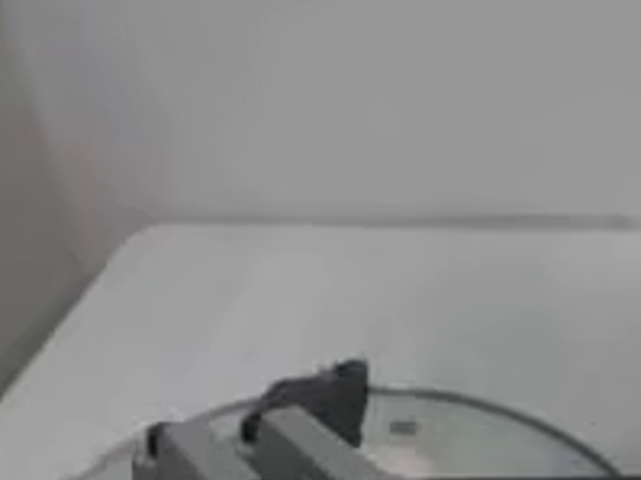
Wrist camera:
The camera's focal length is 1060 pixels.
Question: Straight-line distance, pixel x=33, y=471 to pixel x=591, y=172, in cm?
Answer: 37.9

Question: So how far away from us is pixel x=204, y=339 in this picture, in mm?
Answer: 610

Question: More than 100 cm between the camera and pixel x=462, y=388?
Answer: No.

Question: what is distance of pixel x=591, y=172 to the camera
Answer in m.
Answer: 0.692

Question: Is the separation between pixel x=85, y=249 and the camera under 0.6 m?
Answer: No.

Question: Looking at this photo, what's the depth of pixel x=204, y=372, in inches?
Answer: 23.0

